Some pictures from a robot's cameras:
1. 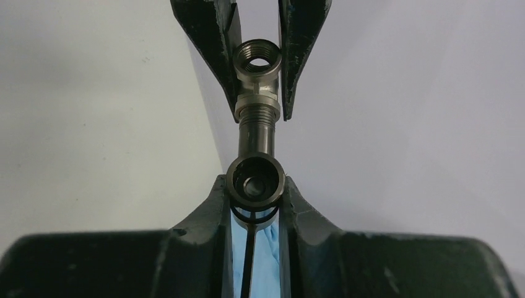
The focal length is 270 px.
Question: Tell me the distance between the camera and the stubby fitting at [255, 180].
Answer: Close to 4.7 inches.

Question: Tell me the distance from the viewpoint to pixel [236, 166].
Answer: I'd say 4.5 inches.

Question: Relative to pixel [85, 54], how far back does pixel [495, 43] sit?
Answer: Pixel [495, 43] is 12.2 inches farther back.

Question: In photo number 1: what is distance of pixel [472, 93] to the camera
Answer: It's roughly 25.5 inches from the lens.

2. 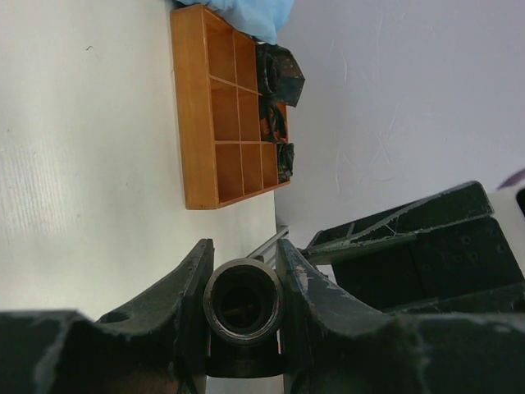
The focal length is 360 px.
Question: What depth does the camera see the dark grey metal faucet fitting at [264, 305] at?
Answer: 4.6 inches, roughly.

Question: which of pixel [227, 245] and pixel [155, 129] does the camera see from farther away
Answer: pixel [227, 245]

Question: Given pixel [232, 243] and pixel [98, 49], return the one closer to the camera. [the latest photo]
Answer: Pretty sure it's pixel [98, 49].

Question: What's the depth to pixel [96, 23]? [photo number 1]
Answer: About 13.8 inches.

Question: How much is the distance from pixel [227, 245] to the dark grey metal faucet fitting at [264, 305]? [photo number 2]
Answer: Just about 19.2 inches.

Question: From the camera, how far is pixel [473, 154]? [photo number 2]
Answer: It's about 29.7 inches away.

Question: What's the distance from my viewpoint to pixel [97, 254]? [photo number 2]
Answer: Pixel [97, 254] sits about 13.2 inches away.

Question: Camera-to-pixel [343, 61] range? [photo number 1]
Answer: That's 26.5 inches.

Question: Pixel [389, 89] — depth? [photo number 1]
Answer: 26.4 inches.

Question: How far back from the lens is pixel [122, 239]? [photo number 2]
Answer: 14.4 inches.

